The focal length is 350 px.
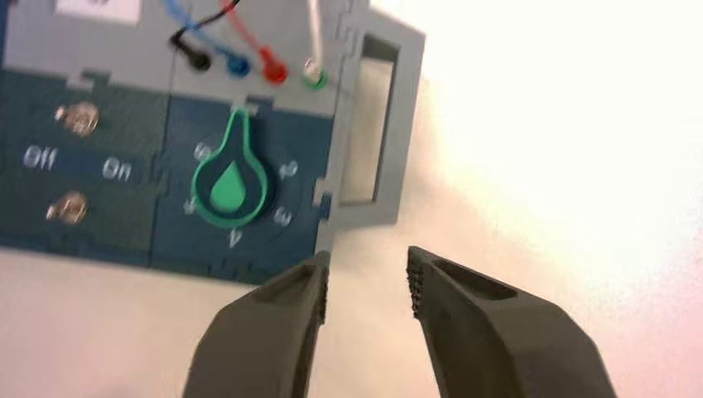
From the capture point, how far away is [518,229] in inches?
11.87

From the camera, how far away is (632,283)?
306mm

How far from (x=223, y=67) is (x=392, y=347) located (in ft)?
0.841

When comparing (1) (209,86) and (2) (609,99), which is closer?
(1) (209,86)

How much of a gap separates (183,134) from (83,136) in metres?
0.060

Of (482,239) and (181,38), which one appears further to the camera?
(482,239)

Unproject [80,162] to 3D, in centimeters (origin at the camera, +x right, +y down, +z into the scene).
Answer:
(-16.0, -2.0, 20.8)

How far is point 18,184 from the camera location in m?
0.209

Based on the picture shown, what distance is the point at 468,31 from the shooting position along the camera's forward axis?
0.291m

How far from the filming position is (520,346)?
0.071m

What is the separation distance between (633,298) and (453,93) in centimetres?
24.0

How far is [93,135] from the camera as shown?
0.681 feet

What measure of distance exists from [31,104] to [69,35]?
0.154ft

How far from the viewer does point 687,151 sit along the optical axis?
0.980ft

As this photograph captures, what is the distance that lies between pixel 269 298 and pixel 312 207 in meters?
0.122

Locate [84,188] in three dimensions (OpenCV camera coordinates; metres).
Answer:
(-0.159, -0.005, 0.209)

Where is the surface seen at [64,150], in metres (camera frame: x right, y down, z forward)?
(-0.170, -0.028, 0.208)

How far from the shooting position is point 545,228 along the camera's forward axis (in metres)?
0.302

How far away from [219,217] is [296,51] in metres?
0.107

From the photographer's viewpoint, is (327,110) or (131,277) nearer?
(327,110)

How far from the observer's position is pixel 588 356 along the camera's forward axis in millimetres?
71
